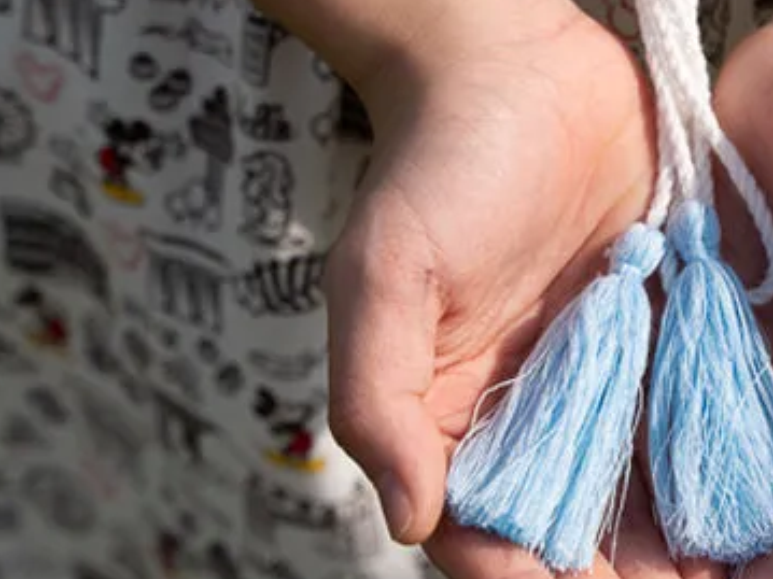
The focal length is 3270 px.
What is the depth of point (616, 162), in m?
0.606
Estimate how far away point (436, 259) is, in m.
0.556
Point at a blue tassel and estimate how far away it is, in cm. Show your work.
Position in the image: (724, 416)
Edges: (685, 201), (750, 558)
Size in the image = sqrt((750 - 685)**2 + (558 - 201)**2) = 363 px
Actual size ~ 6.5 cm
Distance = focal length * actual size / size in the image = 3270 * 6.5 / 363 = 58.6 cm
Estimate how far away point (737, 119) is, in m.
0.605
